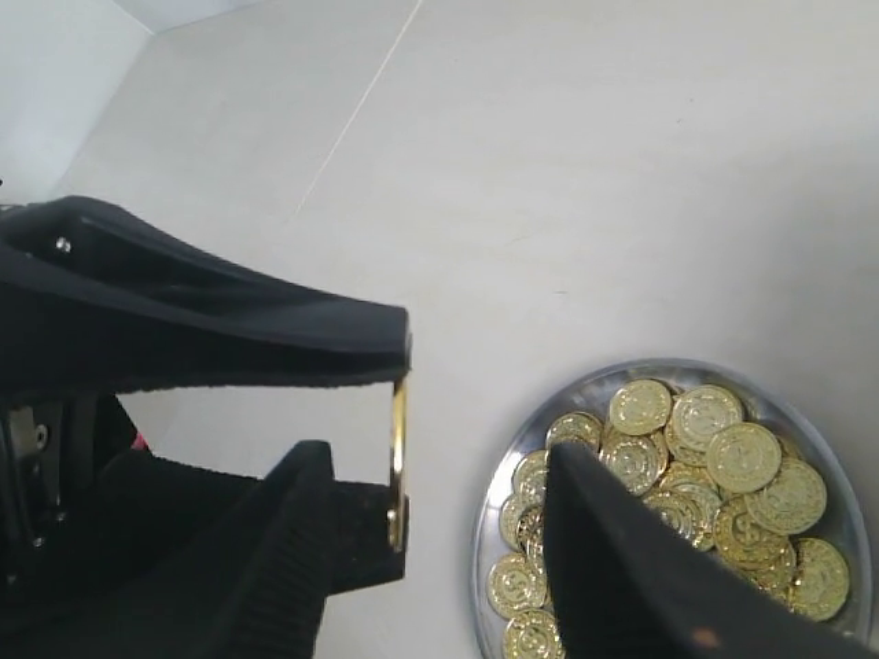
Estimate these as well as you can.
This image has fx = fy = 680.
Find: distance between gripper tips and the gold coin near 743,453. No need to be exact. Answer in a sentence.
Right now, the gold coin near 743,453 is 25 centimetres from the gripper tips.
Give the horizontal offset in the image from the fingertips to the plate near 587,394. No need to be exact. Answer in a sentence.
The left/right gap between the gripper fingers and the plate measures 9 centimetres right.
How far is it, along the gripper's heading, from the fingertips to the plate? No need to be exact. Answer in a sentence.
Counting only the direction the gripper points, the plate is ahead of the jaw tips by 25 centimetres.
